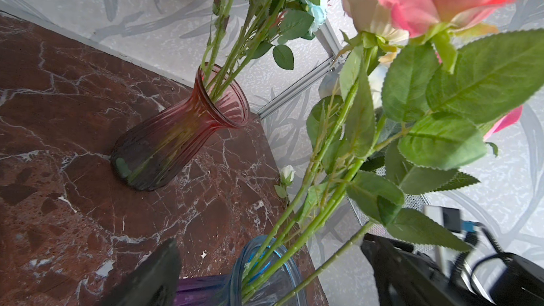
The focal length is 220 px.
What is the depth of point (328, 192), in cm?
17.5
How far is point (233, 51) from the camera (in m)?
0.28
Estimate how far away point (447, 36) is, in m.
0.12
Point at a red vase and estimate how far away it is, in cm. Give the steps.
Pixel: (178, 129)
Edges: (122, 181), (237, 83)
Span in the image = sqrt((237 - 122)**2 + (181 - 83)**2) = 151 px
Physical span ~ 22.5 cm
Depth = focal length * physical span / span in the image = 220 * 22.5 / 151 = 32.8 cm
